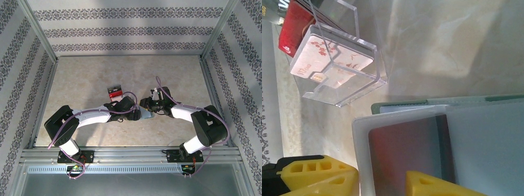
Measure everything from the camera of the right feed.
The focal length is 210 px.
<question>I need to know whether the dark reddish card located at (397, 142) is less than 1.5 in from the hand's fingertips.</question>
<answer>Yes</answer>
